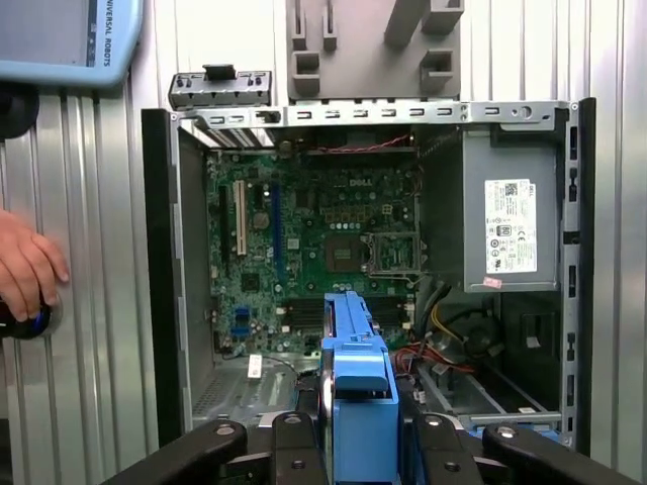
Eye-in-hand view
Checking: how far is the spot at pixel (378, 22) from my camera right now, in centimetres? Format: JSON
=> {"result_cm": 46.7}
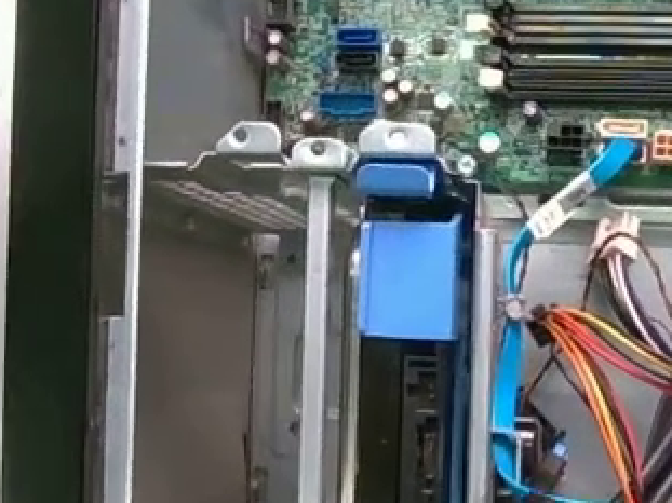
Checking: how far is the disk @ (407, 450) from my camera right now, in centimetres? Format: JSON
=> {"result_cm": 19.2}
